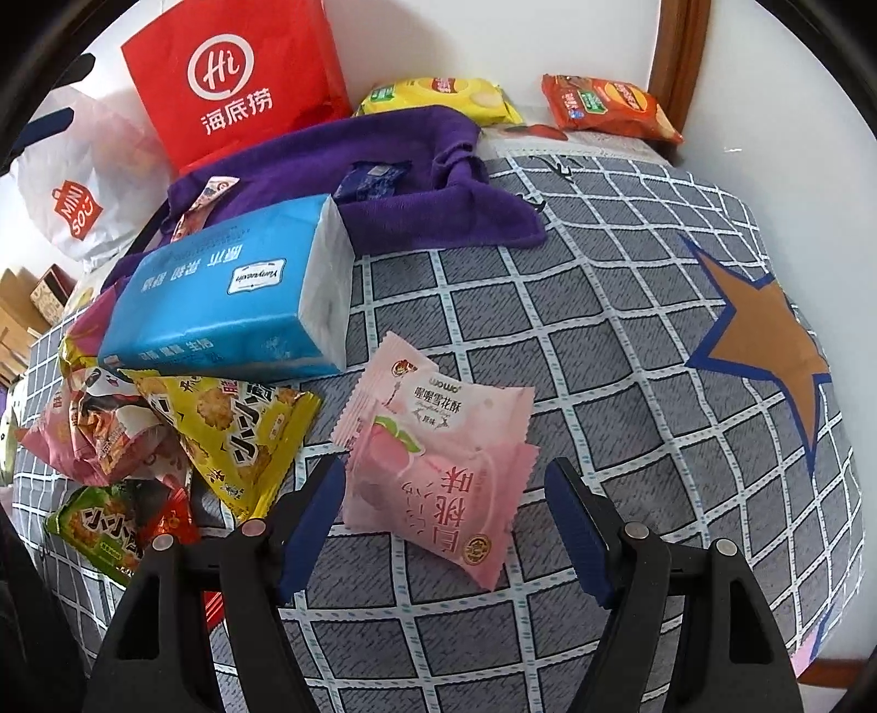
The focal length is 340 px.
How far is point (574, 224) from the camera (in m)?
0.204
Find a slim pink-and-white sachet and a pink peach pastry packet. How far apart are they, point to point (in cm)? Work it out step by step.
Slim pink-and-white sachet: pixel (206, 198), depth ≈ 24.7 cm
Pink peach pastry packet: pixel (439, 467), depth ≈ 11.2 cm
Offset in the image plane ≈ 32.2 cm
Depth offset = 24.7 - 11.2 = 13.5 cm
Straight-line distance = √(offset in the image plane² + depth offset²) = √(32.2² + 13.5²) = 34.9 cm
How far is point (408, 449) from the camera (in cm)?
11.6
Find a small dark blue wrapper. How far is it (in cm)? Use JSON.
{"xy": [373, 179], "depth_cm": 21.8}
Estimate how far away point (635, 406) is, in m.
0.142
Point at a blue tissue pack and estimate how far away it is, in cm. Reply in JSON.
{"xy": [236, 291], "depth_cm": 12.0}
